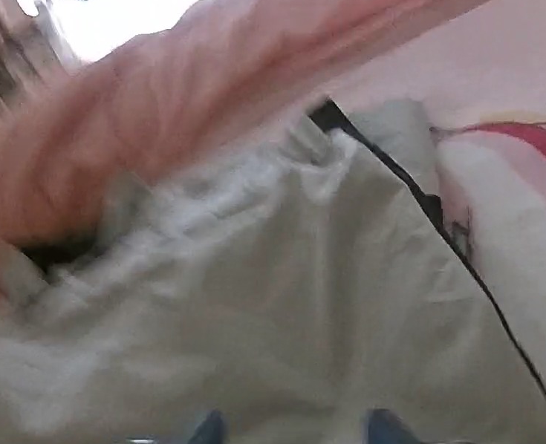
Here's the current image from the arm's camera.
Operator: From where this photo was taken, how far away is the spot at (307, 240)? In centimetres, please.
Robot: 23.3 centimetres.
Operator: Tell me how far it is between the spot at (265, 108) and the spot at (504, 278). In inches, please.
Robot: 15.9 inches.
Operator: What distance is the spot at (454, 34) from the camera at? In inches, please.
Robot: 16.8 inches.
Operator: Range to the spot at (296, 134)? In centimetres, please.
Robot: 32.2 centimetres.
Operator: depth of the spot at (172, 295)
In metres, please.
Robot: 0.249 metres.
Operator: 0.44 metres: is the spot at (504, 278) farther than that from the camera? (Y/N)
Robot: N.
